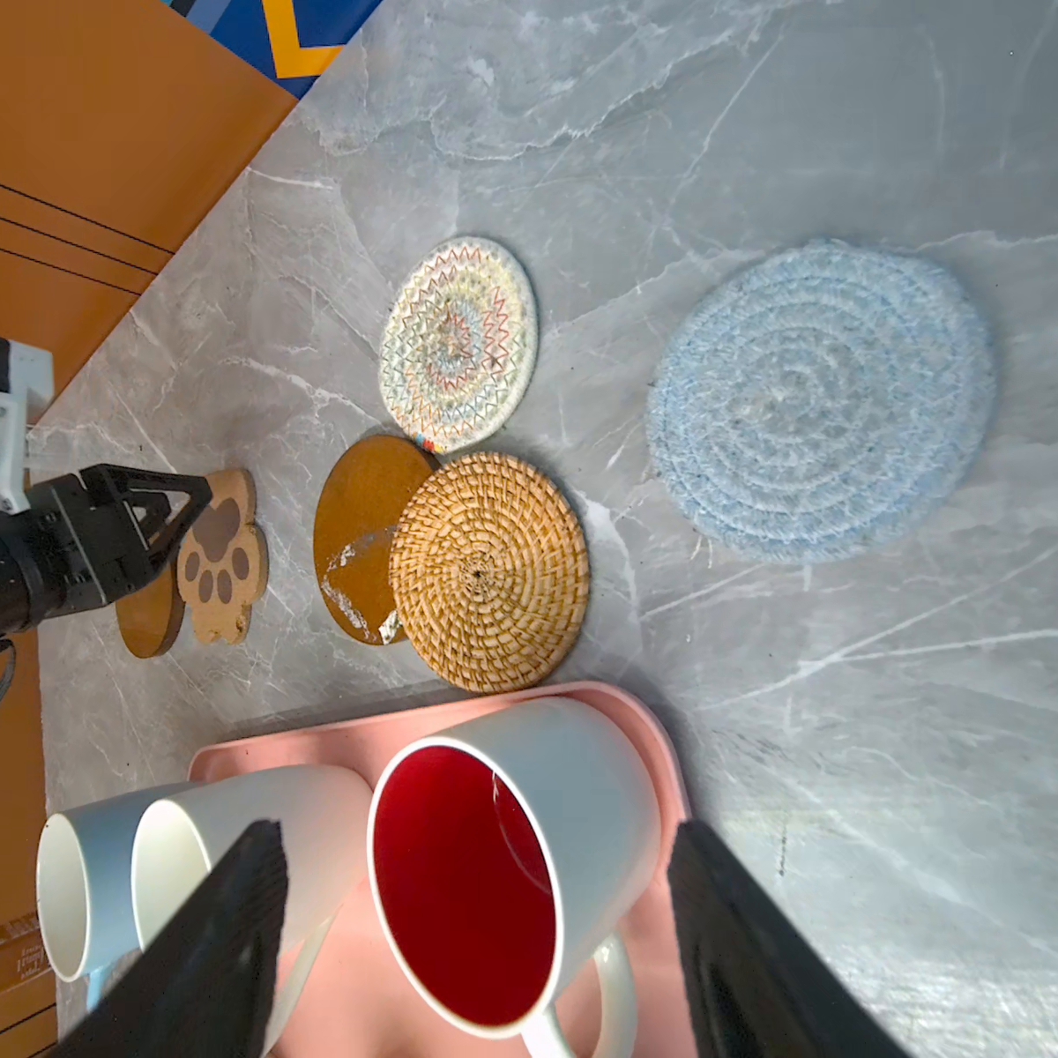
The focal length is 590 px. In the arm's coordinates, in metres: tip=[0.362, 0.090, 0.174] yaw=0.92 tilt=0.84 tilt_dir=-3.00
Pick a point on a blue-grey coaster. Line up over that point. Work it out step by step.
Blue-grey coaster: at (820, 406)
Spot straight below the gripper: (749, 686)
Offset right in the image: about 0.029 m
Offset up in the image: about 0.094 m
Image right, in the arm's axes = (cos(yaw), sin(yaw)) = (cos(0.92), sin(0.92)) = (0.606, 0.796)
Image up, in the arm's axes = (-sin(yaw), cos(yaw)) = (-0.796, 0.606)
Move = offset right * image right + offset up * image up = 0.029 * (0.606, 0.796) + 0.094 * (-0.796, 0.606) = (-0.057, 0.080) m
Goal = tip + move = (0.362, 0.090) + (-0.057, 0.080) = (0.305, 0.170) m
Distance to move = sqrt((-0.057)^2 + 0.080^2) = 0.098 m
Lined up before moving (within 0.02 m)? 0.098 >= 0.02, so no
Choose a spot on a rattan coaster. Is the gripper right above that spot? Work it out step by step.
Rattan coaster: at (491, 553)
Spot straight below the gripper: (749, 686)
Offset right in the image: about -0.110 m
Offset up in the image: about 0.048 m
Image right, in the arm's axes = (cos(yaw), sin(yaw)) = (cos(0.92), sin(0.92)) = (0.606, 0.796)
Image up, in the arm's axes = (-sin(yaw), cos(yaw)) = (-0.796, 0.606)
Move = offset right * image right + offset up * image up = -0.110 * (0.606, 0.796) + 0.048 * (-0.796, 0.606) = (-0.105, -0.058) m
Goal = tip + move = (0.362, 0.090) + (-0.105, -0.058) = (0.257, 0.032) m
Distance to move = sqrt((-0.105)^2 + (-0.058)^2) = 0.120 m
Lined up (within 0.02 m)? 0.120 >= 0.02, so no
